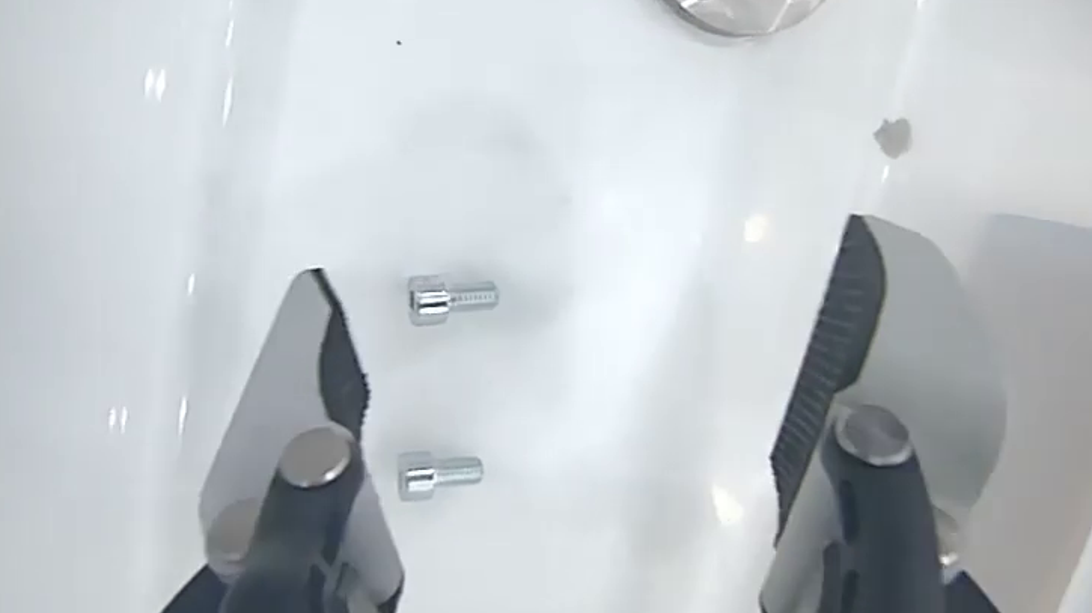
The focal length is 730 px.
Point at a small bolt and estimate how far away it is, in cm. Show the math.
Position in the image: (433, 300)
Endpoints: (408, 300), (499, 300)
Apparent size = 499 - 408 = 91 px
Real size ≈ 2.3 cm
Distance from the camera = focal length · real size / apparent size = 730 · 2.3 / 91 = 18.5 cm
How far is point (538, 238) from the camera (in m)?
0.197
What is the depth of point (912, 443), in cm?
8.0
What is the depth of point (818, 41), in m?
0.203
